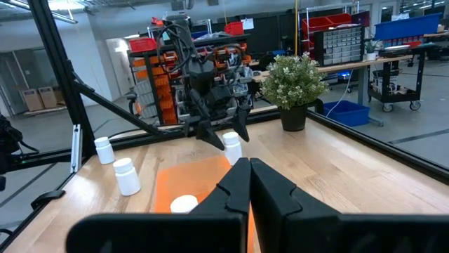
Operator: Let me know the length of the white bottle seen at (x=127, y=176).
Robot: 0.079 metres
